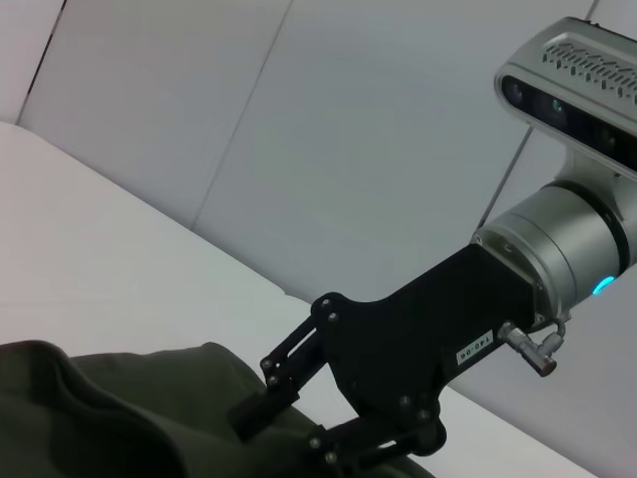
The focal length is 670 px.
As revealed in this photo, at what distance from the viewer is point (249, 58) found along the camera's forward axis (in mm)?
974

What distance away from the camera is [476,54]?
0.844m

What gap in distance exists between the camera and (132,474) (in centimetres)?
34.2

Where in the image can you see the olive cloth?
(104, 428)

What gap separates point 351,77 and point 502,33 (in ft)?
0.657

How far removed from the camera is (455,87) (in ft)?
2.799

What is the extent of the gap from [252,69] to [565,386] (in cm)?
59.6

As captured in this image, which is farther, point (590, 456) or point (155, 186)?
point (155, 186)

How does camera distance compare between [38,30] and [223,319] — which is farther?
[38,30]

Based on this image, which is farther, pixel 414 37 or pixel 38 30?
pixel 38 30

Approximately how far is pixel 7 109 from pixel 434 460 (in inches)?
36.07

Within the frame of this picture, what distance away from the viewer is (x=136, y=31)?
105.3cm

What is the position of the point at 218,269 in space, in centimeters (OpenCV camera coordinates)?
(-12.9, 3.9, 85.6)

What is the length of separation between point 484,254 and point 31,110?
1.011m

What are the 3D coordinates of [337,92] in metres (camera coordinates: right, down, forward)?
(0.026, -0.201, 0.917)

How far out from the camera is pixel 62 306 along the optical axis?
1.746 ft

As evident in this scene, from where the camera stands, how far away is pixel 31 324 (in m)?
0.477

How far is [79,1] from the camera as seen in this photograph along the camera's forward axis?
1.095 metres
